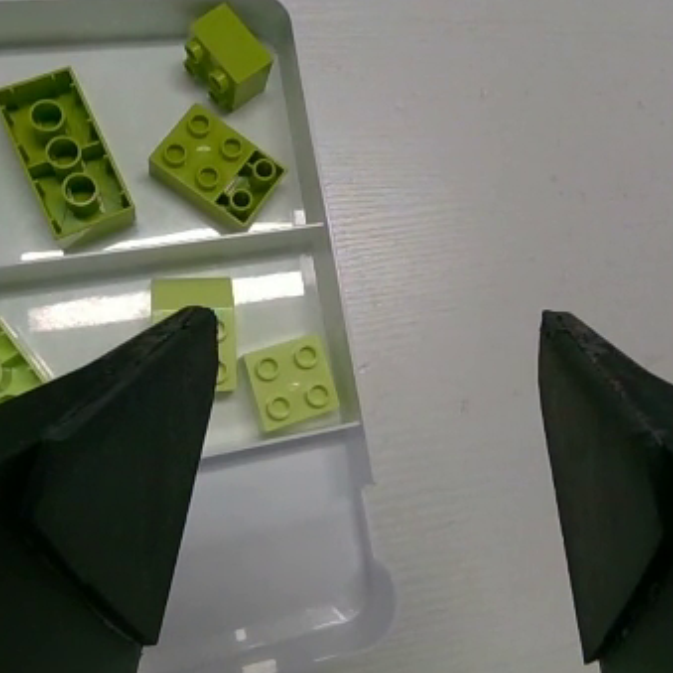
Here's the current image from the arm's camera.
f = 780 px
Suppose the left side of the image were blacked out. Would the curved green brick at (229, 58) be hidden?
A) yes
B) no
A
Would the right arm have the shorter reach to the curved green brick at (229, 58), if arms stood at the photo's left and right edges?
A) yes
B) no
B
